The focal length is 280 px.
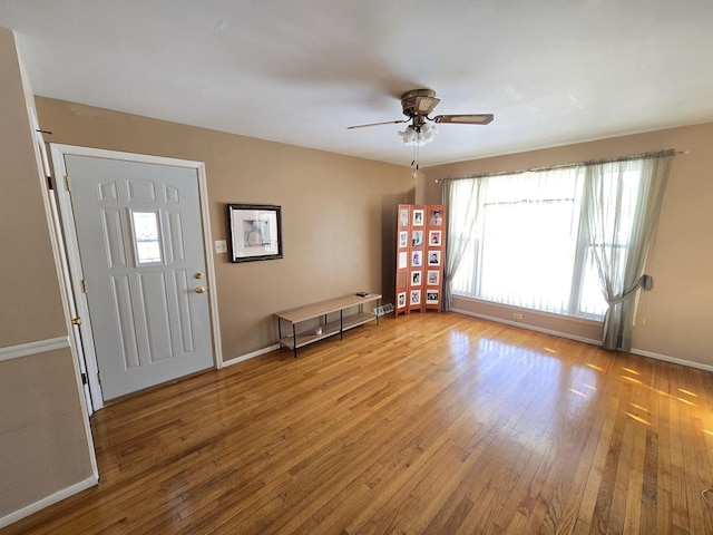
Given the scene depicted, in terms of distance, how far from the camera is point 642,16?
1329mm

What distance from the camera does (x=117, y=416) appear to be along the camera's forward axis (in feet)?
7.52

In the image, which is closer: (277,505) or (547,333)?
(277,505)

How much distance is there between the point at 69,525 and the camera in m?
1.46

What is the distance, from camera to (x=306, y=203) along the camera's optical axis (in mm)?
3623

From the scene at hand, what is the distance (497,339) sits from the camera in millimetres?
3748

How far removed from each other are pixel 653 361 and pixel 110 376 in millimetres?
5462

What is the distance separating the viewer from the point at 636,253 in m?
3.13

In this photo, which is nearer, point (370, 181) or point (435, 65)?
point (435, 65)

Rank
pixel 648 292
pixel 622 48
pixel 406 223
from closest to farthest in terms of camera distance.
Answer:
pixel 622 48 < pixel 648 292 < pixel 406 223

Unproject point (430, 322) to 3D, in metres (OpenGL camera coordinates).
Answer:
(1.15, -0.86, -4.40)

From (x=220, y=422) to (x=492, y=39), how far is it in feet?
10.2

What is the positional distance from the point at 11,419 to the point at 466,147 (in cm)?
456

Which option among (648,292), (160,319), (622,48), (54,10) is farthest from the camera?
(648,292)

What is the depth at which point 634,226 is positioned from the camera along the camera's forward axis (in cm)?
312

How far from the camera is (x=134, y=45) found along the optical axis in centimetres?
150

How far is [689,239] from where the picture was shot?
2.90 m

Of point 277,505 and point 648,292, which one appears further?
point 648,292

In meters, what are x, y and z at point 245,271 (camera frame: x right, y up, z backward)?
(-1.24, -0.04, -3.16)

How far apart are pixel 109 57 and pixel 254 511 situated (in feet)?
8.71

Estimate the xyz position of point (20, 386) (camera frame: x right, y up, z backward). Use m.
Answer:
(-1.76, -0.62, -1.48)

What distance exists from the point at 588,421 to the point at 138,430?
345 centimetres

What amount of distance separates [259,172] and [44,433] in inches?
103
